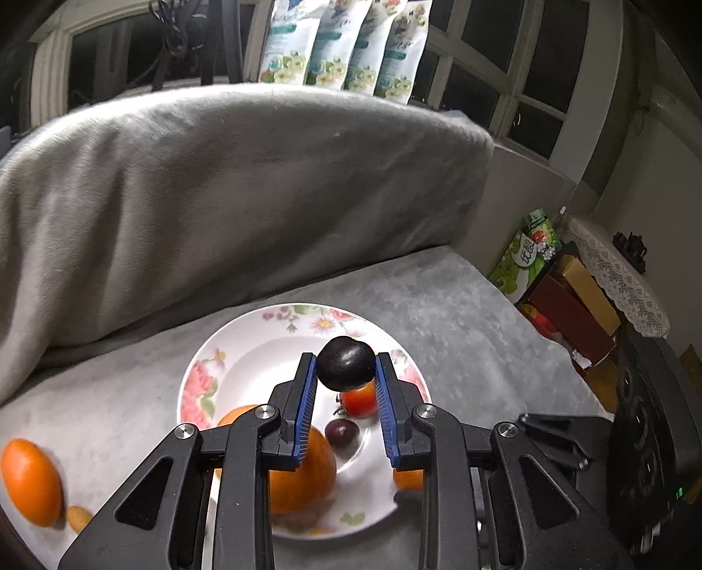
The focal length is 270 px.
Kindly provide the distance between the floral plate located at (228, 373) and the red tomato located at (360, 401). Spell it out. ten centimetres
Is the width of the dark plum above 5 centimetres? no
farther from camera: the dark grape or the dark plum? the dark grape
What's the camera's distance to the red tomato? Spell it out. eighteen centimetres
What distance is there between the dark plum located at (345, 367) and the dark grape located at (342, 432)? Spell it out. eight centimetres
